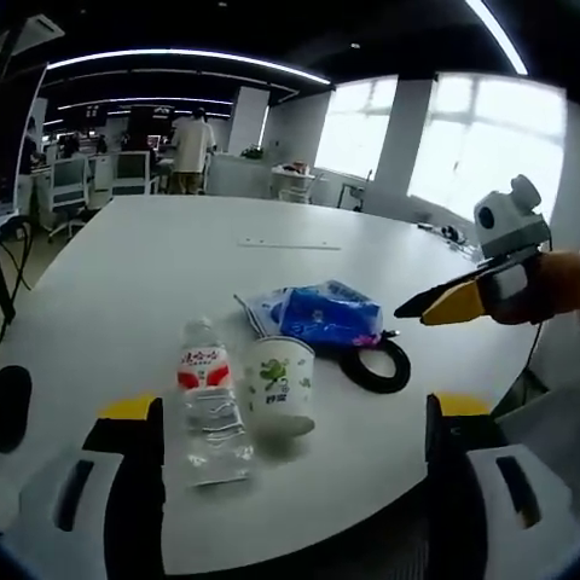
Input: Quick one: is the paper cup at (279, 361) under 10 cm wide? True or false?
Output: true
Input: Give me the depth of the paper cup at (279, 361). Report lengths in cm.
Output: Approximately 21.9 cm.
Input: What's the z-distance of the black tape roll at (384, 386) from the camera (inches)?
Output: Maybe 11.1 in.
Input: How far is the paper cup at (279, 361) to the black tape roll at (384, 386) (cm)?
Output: That's roughly 15.0 cm.
